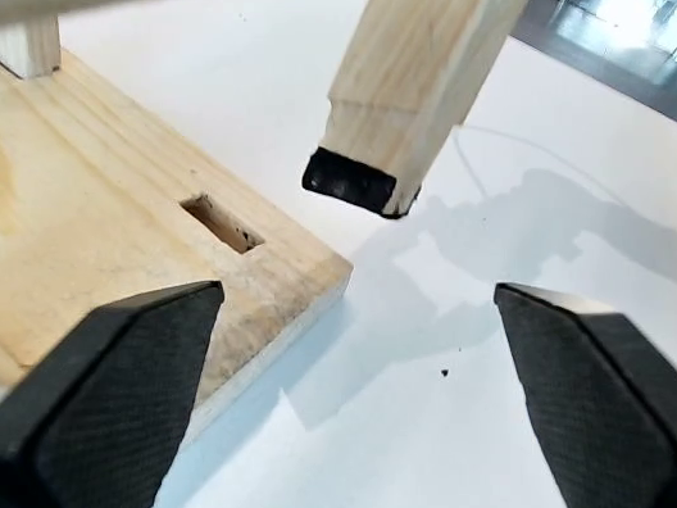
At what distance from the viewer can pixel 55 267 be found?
0.410 feet

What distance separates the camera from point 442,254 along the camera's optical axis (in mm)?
227

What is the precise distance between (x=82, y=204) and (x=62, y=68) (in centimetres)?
10.2

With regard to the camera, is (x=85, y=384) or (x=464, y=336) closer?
(x=85, y=384)

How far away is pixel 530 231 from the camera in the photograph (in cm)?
26.3

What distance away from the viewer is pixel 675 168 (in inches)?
15.12

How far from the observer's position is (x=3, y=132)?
0.551 feet

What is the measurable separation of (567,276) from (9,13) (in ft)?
0.895

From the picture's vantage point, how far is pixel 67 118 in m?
0.183

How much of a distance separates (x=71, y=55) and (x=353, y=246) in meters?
0.181

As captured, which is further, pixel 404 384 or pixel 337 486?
pixel 404 384

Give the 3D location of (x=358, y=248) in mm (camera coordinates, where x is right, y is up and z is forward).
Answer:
(11, 3, 213)

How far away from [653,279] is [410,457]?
233mm

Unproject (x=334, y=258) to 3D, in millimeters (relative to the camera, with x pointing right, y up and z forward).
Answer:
(-2, -2, 168)

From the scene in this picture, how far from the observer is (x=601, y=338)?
0.062 meters

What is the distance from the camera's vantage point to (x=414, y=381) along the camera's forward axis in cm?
16.8

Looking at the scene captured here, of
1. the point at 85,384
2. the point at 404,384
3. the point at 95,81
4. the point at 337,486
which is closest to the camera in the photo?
the point at 85,384

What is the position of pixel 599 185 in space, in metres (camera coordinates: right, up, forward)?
(0.224, 0.059, 0.327)

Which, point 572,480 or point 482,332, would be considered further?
point 482,332

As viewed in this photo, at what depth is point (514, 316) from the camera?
90 millimetres

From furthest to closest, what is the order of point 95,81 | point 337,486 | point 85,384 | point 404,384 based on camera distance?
point 95,81, point 404,384, point 337,486, point 85,384

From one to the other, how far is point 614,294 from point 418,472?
188mm

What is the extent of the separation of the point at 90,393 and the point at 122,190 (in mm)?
127
